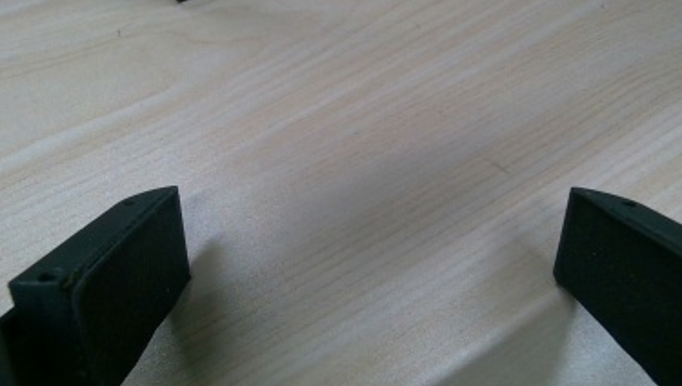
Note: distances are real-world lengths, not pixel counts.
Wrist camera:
How much distance lies between the point at [450, 212] and the point at [573, 104], point to point?

~2.2 in

How far away from the viewer does the point at [44, 241] sit?

~4.0 in

In this picture, how far from the camera is the point at [191, 235]?

~4.0 in

